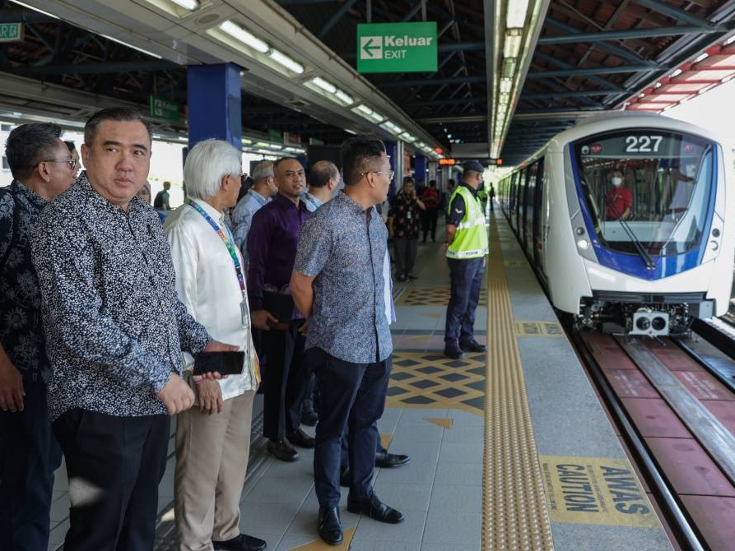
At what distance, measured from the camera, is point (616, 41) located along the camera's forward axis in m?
13.7

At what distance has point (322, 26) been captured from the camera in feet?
32.0

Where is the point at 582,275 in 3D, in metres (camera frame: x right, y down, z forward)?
(2.44, 0.00, 7.83)

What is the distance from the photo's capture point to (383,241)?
3.33 meters

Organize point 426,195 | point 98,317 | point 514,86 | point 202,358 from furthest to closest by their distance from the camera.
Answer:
point 426,195 → point 514,86 → point 202,358 → point 98,317

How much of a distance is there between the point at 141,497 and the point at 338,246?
1.34m

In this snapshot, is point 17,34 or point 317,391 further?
point 17,34

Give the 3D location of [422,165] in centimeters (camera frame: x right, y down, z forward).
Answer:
(247, -492, 3089)

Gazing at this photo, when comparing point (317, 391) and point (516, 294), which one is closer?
point (317, 391)

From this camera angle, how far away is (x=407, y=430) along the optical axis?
183 inches

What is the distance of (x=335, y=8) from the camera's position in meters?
10.3

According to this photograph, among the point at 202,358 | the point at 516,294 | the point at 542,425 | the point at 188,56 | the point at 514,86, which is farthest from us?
the point at 514,86

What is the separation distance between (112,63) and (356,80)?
3839 millimetres

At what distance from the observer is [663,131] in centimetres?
788

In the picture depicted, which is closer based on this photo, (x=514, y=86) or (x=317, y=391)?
(x=317, y=391)

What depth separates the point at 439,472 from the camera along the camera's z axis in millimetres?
3923

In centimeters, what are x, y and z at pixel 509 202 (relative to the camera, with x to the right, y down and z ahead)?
(542, -277, 2624)

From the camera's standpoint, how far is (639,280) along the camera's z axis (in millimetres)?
7551

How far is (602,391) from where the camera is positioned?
684 centimetres

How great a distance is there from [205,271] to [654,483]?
3.46 m

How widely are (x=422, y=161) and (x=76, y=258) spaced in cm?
2956

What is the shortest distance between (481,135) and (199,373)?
34.6m

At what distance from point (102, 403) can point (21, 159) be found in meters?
1.20
